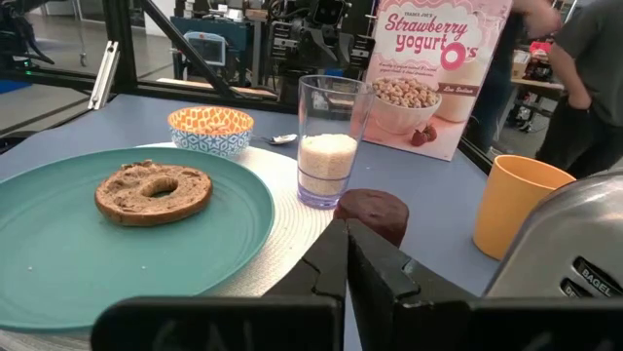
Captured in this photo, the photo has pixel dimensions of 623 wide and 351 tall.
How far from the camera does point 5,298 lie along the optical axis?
212mm

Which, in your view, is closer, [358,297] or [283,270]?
[358,297]

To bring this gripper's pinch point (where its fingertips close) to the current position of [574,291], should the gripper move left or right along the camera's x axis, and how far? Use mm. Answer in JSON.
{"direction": "right", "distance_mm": 88}

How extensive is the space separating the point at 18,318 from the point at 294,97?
580 mm

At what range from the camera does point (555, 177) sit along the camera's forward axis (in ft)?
1.076

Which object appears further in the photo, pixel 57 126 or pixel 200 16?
pixel 200 16

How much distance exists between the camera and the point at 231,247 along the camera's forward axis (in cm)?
29.0

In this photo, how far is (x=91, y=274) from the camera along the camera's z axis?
0.804ft

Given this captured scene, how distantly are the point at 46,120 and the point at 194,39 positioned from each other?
1.355 metres

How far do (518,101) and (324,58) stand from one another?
372.9cm

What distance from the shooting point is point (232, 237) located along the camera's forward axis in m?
0.302

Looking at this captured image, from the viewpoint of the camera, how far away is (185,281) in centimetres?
25.1

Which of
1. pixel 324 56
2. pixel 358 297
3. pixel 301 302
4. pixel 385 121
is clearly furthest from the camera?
pixel 385 121

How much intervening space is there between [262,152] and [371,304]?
1.450 ft

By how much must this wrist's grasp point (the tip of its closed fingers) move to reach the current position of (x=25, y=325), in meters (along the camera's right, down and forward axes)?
(-0.170, 0.063, 0.064)

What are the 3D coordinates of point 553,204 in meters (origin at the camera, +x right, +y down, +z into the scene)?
(0.100, 0.011, 0.130)

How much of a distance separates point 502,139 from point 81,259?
389.1 cm

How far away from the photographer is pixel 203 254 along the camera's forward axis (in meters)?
0.280

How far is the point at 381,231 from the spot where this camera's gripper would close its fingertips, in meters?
0.196

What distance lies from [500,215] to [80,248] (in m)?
0.396

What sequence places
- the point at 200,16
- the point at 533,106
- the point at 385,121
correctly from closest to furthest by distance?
1. the point at 385,121
2. the point at 200,16
3. the point at 533,106

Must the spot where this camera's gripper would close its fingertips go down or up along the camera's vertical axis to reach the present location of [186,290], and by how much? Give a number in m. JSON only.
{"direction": "down", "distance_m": 0.068}

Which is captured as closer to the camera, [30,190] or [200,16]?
[30,190]

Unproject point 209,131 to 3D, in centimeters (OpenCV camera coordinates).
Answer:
(-15.8, -7.1, 48.2)

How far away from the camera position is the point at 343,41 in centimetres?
47.8

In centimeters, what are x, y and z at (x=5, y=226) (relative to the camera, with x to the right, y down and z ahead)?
(-26.0, 4.1, 26.4)

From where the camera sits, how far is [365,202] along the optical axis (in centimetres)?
31.3
